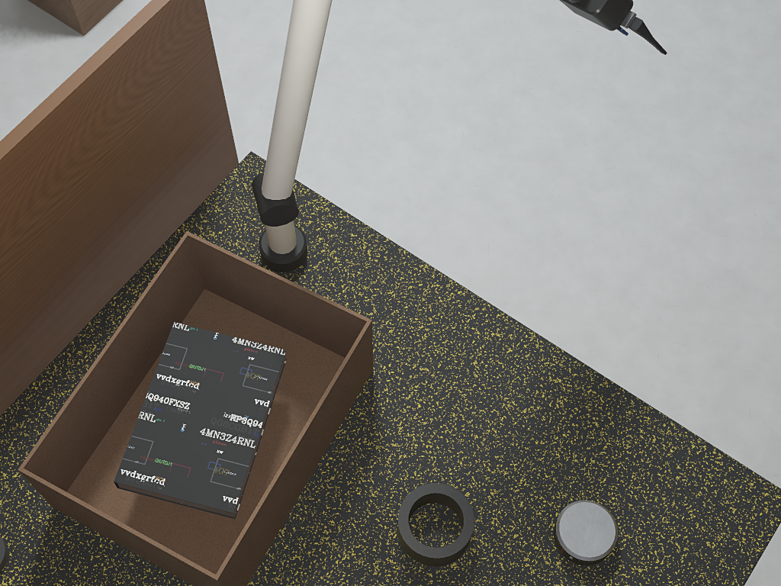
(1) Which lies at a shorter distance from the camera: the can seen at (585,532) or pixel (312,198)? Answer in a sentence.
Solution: Pretty sure it's the can seen at (585,532).
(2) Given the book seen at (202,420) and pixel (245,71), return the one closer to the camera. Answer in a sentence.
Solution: That would be the book seen at (202,420).
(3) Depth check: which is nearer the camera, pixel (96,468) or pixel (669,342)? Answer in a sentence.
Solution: Pixel (96,468) sits closer.
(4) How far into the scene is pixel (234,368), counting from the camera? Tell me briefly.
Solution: Somewhere near 5.2 feet.
